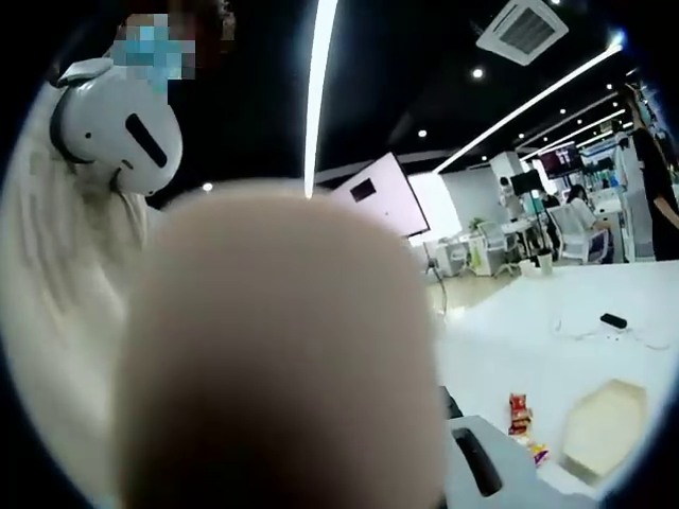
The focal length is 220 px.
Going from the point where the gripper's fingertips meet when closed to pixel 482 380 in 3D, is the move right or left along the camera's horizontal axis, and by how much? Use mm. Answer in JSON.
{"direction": "right", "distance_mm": 346}

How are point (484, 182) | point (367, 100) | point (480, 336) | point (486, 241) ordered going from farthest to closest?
point (484, 182)
point (486, 241)
point (367, 100)
point (480, 336)

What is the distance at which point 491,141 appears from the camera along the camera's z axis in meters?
3.887

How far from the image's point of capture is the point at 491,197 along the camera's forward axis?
483.3 cm

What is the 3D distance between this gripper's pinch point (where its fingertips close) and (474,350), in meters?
0.655

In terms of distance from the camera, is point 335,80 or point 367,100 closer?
point 335,80

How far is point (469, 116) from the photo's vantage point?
284.9 centimetres

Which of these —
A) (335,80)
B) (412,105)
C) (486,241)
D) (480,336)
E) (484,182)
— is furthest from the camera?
(484,182)

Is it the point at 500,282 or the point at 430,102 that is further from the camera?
the point at 500,282

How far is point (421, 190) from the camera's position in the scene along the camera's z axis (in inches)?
201.77

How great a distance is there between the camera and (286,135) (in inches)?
103.02

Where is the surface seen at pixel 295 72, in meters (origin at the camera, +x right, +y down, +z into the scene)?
(-0.488, -1.927, 1.624)

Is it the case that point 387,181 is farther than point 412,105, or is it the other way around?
point 412,105

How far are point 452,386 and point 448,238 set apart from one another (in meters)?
4.686

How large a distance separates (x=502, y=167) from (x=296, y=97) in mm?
5652

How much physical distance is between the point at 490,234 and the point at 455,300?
1358 mm

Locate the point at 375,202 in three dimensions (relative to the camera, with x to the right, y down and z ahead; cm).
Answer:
(13.7, -26.5, 95.2)

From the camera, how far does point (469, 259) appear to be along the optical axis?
4004 millimetres

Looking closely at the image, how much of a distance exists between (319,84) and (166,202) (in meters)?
3.134

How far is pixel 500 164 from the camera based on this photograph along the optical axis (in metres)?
4.677

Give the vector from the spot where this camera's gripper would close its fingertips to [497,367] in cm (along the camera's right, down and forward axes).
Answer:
(40.3, 22.9, 32.6)

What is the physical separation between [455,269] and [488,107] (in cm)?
341.0

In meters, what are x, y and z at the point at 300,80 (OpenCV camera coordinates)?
(-0.451, -1.920, 1.747)

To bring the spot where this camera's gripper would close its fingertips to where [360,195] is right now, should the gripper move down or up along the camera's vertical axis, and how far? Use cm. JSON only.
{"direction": "up", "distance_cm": 36.1}

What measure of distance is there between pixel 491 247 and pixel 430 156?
93.42 inches

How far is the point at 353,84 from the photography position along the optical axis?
200.5 centimetres

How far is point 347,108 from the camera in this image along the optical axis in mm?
2440
